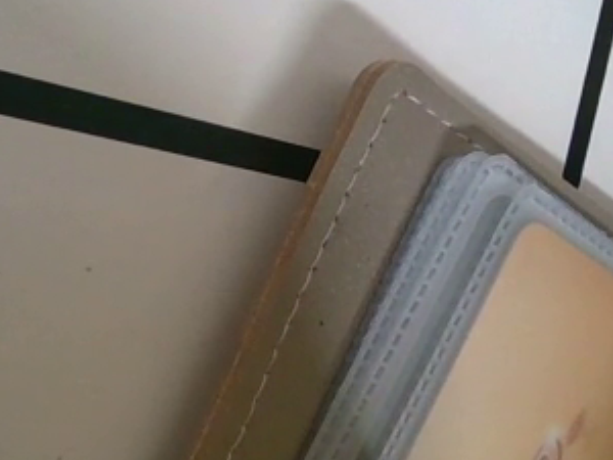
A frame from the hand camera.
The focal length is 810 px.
the surface at (127, 178) depth estimate ... 8 cm
the open card holder at (309, 322) depth value ... 9 cm
the surface at (491, 111) z distance from camera ... 11 cm
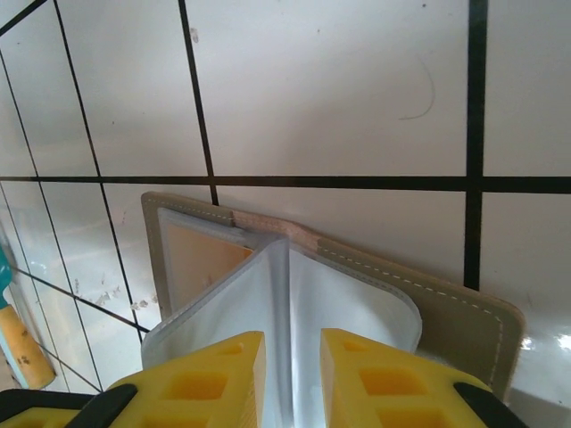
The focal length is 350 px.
the tan-yellow credit card at (201, 259) depth estimate ... 16 cm
the surface at (226, 33) depth value ... 12 cm
the surface at (385, 177) z distance from camera ... 10 cm
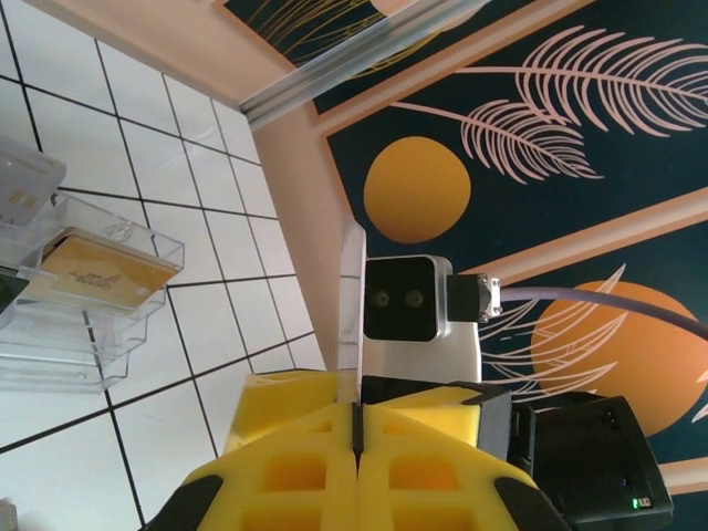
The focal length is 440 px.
the tan-yellow card at (104, 271) depth estimate ... 30 cm
the surface at (20, 509) depth value ... 28 cm
the surface at (666, 423) z distance from camera ... 61 cm
